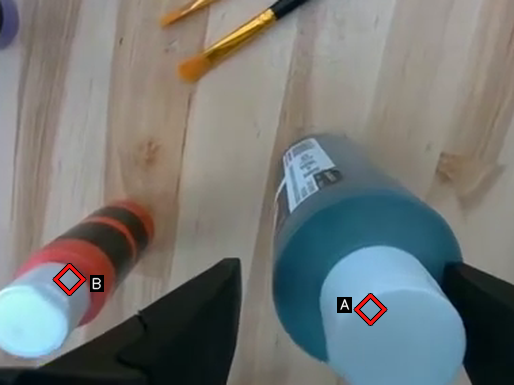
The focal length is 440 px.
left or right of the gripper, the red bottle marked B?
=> left
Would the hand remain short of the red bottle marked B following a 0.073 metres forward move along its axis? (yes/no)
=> no
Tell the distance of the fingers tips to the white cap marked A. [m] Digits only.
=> 0.031
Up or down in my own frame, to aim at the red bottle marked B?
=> down
